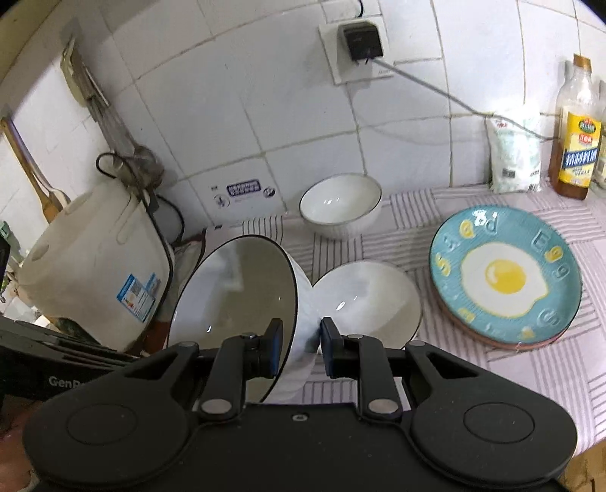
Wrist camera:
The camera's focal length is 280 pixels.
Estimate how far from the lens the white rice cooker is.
0.301 meters.
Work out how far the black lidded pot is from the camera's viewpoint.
I can't spot any black lidded pot.
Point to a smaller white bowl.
(x=339, y=203)
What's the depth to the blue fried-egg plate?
0.267 meters.
